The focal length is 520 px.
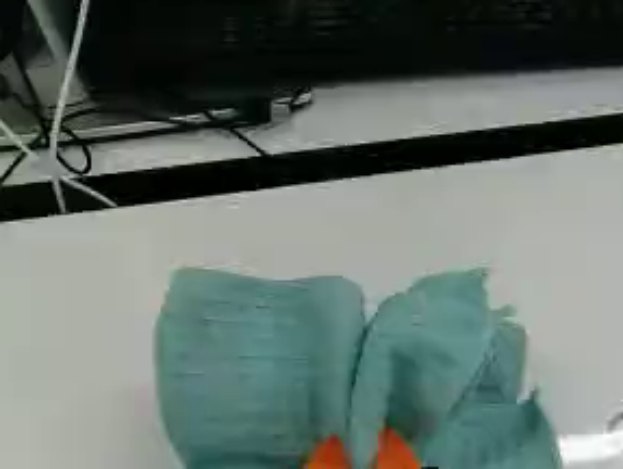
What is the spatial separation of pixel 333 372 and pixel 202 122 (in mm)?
261

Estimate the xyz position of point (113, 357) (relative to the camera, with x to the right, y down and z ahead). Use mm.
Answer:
(-95, 59, 252)

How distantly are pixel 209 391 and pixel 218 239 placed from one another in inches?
6.04

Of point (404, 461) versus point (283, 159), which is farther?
point (283, 159)

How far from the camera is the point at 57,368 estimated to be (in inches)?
9.80

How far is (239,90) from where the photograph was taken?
1.311 feet

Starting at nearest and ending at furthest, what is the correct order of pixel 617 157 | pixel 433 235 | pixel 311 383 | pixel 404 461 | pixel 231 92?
pixel 404 461
pixel 311 383
pixel 433 235
pixel 617 157
pixel 231 92

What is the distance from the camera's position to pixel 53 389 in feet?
0.787

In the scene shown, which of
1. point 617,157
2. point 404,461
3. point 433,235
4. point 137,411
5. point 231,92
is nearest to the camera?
point 404,461

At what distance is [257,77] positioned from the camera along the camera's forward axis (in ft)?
1.329

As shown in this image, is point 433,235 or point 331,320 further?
point 433,235

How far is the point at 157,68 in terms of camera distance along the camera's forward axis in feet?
1.311

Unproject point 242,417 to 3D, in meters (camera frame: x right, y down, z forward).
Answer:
(-0.024, 0.060, 0.166)

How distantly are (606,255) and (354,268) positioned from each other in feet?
0.469

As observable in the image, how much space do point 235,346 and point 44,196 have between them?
0.238 meters

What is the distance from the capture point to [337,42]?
41.2cm

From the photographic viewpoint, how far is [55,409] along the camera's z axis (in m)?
0.232

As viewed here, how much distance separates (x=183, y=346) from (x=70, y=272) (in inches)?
5.98

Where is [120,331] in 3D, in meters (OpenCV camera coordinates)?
(-0.095, 0.049, 0.265)

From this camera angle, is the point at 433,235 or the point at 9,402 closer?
the point at 9,402

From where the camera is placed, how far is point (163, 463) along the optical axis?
0.209 metres

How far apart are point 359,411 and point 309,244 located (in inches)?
6.73

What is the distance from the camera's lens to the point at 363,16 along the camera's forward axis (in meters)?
0.439
